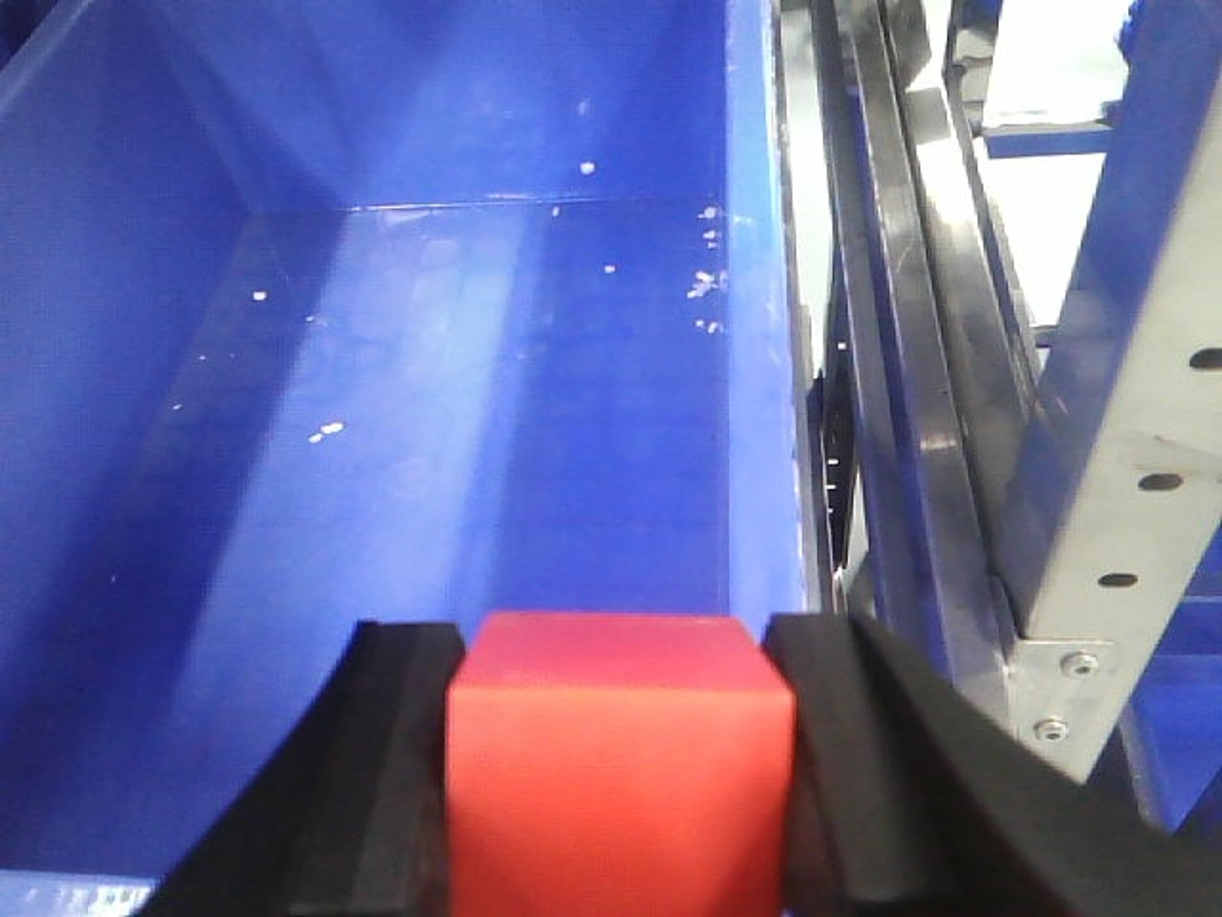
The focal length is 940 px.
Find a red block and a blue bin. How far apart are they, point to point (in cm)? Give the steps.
Red block: at (621, 746), depth ≈ 8.9 cm
Blue bin: at (396, 310), depth ≈ 56.2 cm
Offset in the image plane ≈ 16.1 cm
Depth offset = 56.2 − 8.9 = 47.3 cm
Straight-line distance = √(offset in the image plane² + depth offset²) = √(16.1² + 47.3²) = 50.0 cm
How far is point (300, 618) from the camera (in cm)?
43.7
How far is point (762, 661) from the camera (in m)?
0.10
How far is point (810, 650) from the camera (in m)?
0.10
